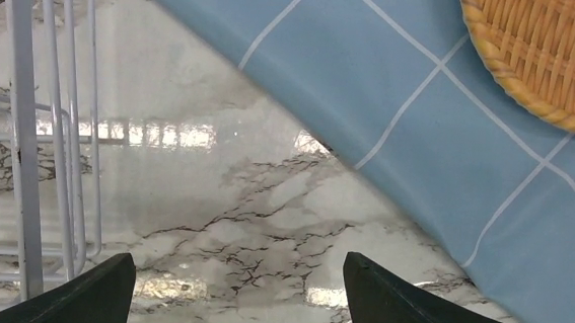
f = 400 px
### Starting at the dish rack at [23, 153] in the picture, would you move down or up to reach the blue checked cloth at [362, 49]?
up

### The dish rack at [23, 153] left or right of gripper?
left

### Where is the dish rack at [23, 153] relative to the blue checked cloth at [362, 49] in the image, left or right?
left

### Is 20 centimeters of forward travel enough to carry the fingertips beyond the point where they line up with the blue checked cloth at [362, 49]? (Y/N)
Y

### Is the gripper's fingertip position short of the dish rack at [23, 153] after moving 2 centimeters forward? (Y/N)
N

